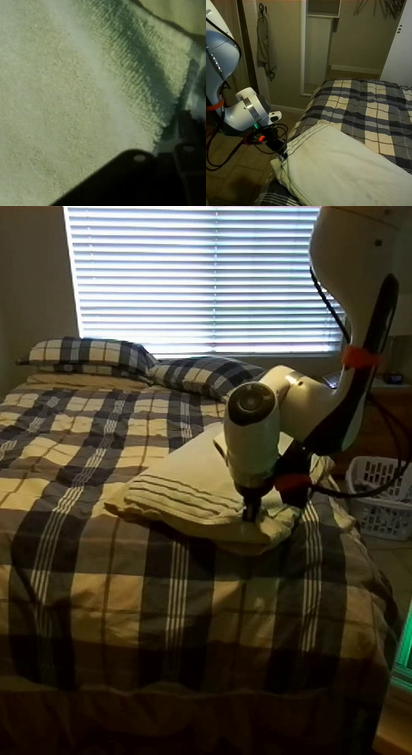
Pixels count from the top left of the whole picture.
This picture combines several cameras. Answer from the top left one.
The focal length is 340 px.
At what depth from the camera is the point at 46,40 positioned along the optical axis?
0.760ft

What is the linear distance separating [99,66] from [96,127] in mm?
46

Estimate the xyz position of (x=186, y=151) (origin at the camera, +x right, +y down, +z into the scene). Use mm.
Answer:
(30, 18, 123)

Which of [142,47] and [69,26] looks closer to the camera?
[142,47]

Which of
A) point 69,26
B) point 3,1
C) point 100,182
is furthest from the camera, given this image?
point 3,1

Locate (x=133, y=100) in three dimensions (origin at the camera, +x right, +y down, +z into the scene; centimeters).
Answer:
(1.6, -0.1, 17.7)

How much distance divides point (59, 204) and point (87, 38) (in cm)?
11.3

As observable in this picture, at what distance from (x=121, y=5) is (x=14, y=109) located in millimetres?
120

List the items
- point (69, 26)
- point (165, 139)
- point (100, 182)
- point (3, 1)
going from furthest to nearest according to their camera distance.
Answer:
point (3, 1) > point (69, 26) > point (165, 139) > point (100, 182)

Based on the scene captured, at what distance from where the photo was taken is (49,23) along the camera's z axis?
227 mm

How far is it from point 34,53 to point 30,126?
52 mm

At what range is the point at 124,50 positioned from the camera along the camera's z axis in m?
0.178

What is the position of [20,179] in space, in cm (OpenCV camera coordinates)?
(-6.0, 5.6, 26.9)

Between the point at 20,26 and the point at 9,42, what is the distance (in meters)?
0.016

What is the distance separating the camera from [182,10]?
0.172 m

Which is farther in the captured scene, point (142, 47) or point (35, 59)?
point (35, 59)

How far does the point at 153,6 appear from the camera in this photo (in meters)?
0.179

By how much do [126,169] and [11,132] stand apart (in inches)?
6.65

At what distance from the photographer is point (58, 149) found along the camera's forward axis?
0.796 ft

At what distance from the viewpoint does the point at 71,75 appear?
225 millimetres

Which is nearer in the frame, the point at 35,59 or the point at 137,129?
the point at 137,129

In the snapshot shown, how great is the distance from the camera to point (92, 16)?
0.188 m

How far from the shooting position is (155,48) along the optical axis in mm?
175
